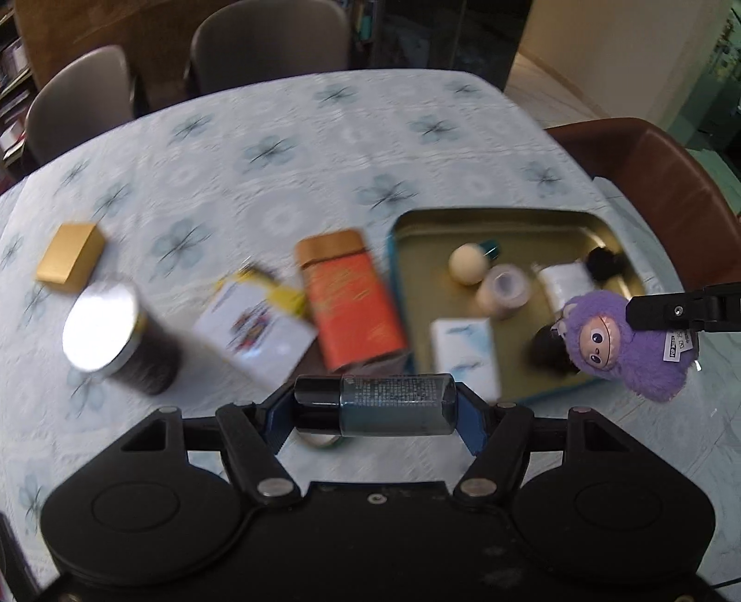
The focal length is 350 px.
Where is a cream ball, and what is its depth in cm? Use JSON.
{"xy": [468, 264], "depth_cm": 33.5}
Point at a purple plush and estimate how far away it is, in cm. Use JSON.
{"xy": [624, 345], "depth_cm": 15.4}
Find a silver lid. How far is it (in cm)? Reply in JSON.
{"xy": [110, 334], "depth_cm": 20.1}
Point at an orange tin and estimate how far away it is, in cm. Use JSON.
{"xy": [351, 305], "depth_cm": 26.3}
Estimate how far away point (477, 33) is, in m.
1.449
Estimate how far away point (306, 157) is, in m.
0.433
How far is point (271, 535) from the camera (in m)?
0.048
